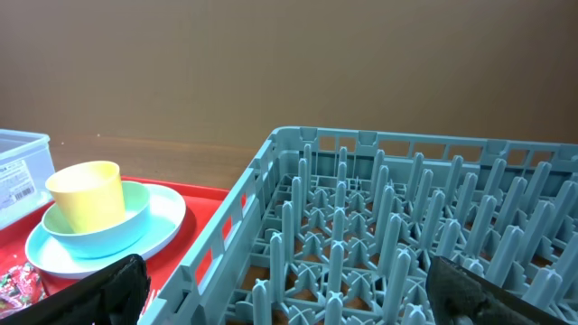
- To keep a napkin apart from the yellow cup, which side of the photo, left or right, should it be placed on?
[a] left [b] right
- b
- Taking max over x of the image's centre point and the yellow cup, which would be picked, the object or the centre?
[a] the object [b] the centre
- b
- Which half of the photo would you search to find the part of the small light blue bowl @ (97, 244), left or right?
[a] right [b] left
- b
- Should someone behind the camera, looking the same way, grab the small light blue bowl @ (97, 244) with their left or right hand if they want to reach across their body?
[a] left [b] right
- b
